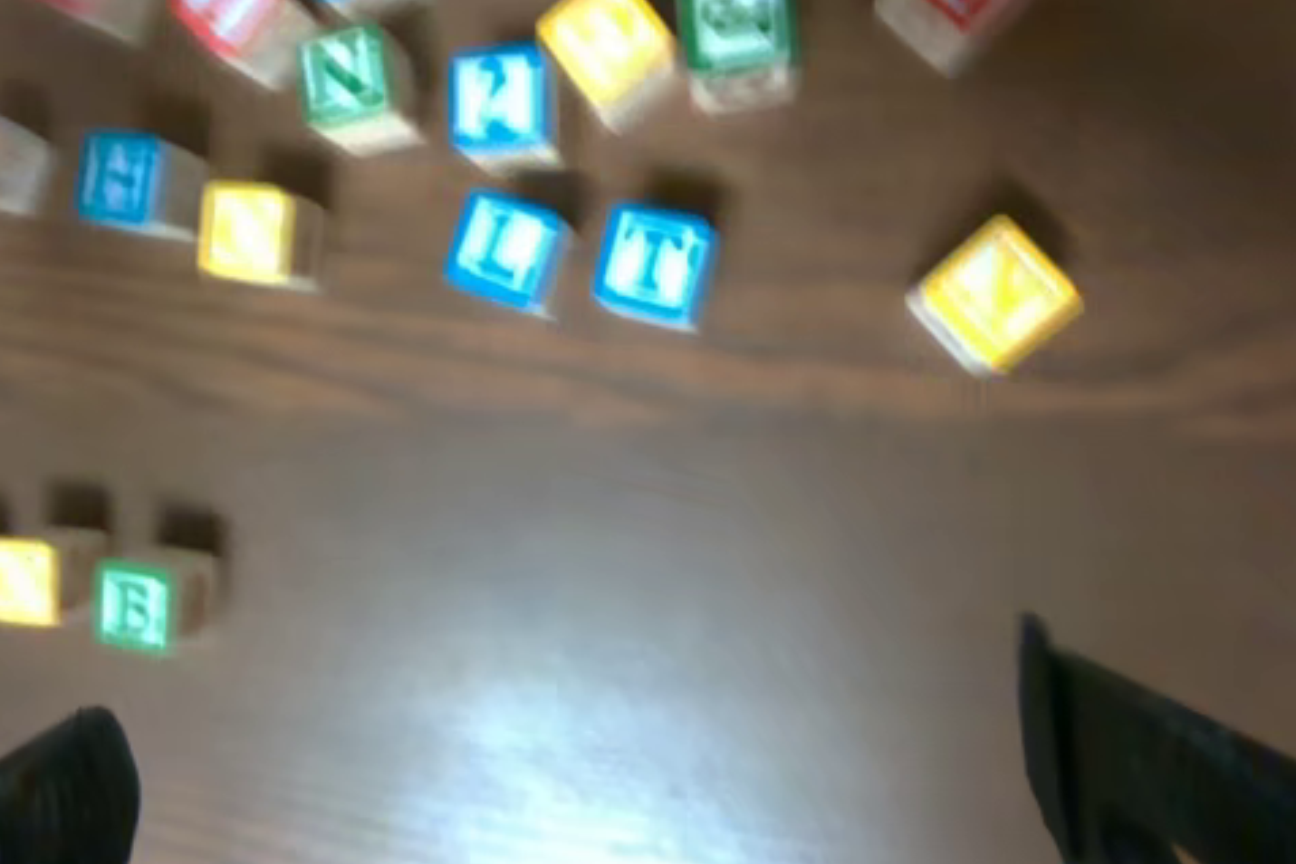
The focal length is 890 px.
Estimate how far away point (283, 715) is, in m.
0.329
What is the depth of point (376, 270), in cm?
31.4
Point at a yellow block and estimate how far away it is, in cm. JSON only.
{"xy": [601, 31], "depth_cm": 26.2}
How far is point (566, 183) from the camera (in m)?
0.297
